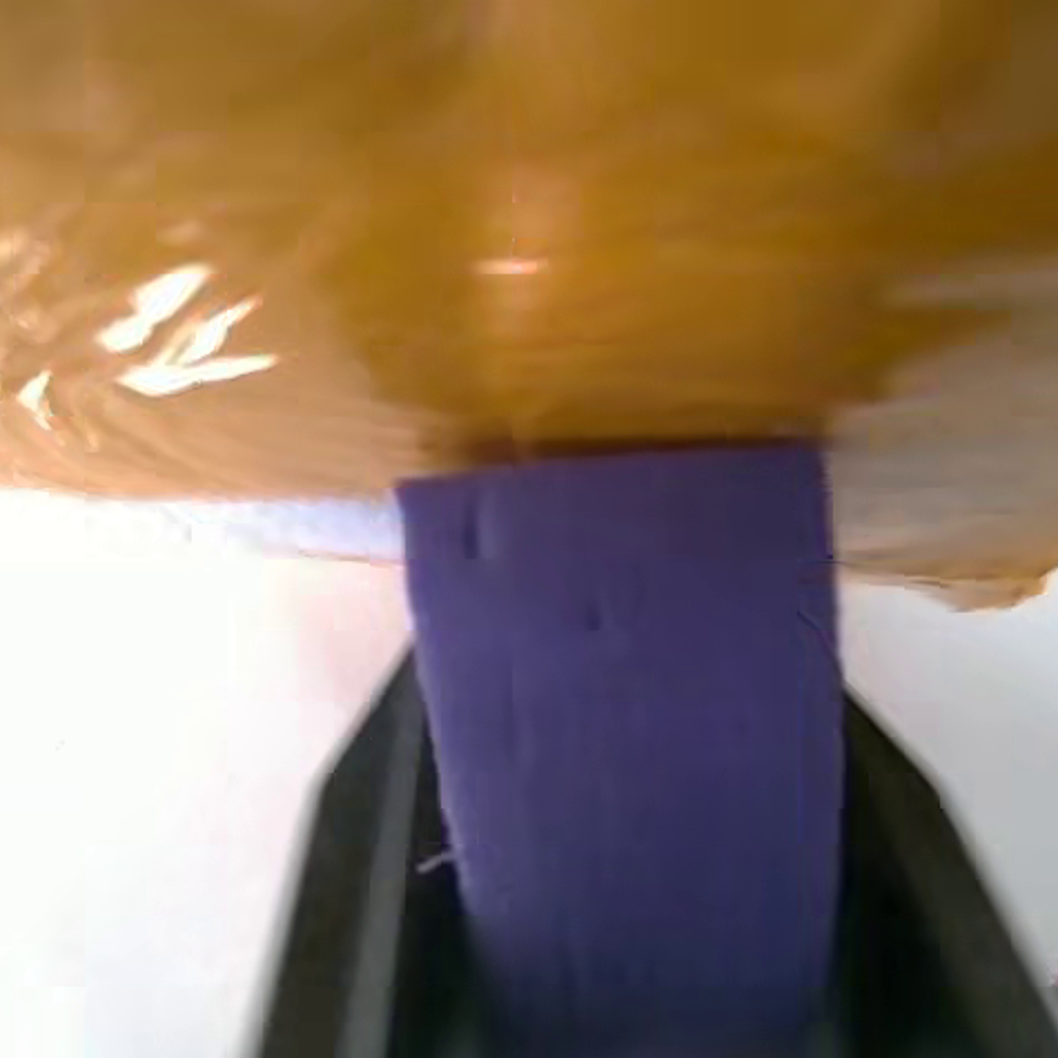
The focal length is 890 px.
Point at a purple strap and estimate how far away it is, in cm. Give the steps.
Location: (629, 667)
Endpoints: (441, 772), (841, 740)
Size in the image = sqrt((841 - 441)**2 + (772 - 740)**2) = 401 px
Actual size ~ 2.6 cm
Depth = focal length * actual size / size in the image = 890 * 2.6 / 401 = 5.8 cm
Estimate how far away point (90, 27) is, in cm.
4.3
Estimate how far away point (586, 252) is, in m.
0.049
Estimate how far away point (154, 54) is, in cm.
4.4
